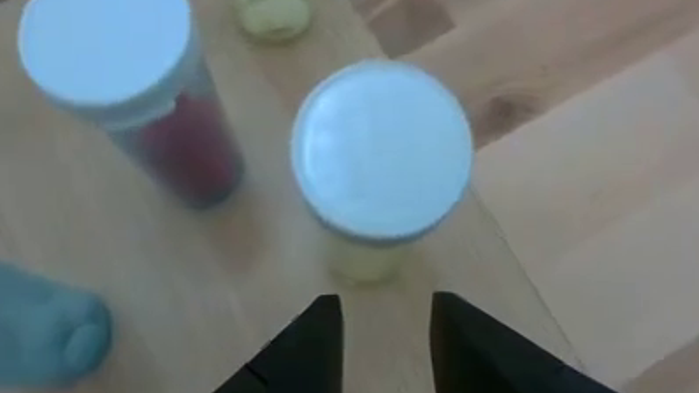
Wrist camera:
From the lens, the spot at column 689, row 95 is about 0.208 meters away.
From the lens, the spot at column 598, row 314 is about 0.184 meters away.
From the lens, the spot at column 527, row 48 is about 0.212 meters away.
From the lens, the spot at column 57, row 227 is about 0.140 meters away.
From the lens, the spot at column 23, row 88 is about 0.151 meters away.
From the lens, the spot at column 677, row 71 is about 0.211 meters away.
